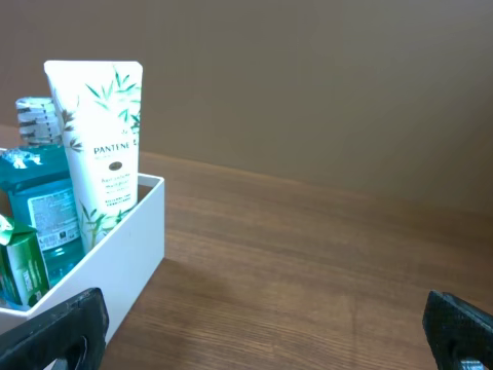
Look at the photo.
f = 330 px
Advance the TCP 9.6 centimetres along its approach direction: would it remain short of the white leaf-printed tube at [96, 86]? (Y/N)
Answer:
Y.
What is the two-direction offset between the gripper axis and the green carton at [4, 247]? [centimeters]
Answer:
Aligning the claw with the green carton at [4, 247] in the end effector's frame takes 19.6 centimetres to the left and 7.0 centimetres down.
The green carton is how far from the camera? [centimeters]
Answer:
The distance between the lens and the green carton is 23.9 centimetres.
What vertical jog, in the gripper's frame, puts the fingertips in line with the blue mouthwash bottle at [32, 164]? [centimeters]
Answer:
The up/down move of the end effector in its own frame that lines it up with the blue mouthwash bottle at [32, 164] is 2.8 centimetres down.
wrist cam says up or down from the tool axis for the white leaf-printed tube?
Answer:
For the jaws to point directly at the white leaf-printed tube, the camera frame direction is up.
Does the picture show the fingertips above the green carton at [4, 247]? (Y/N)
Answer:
N.
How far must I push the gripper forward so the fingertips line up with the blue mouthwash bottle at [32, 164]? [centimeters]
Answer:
For the fingertips to be even with the blue mouthwash bottle, the arm must advance 18.1 centimetres.
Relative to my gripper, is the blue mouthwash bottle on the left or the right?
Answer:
From the hand's current position, the blue mouthwash bottle is to the left.
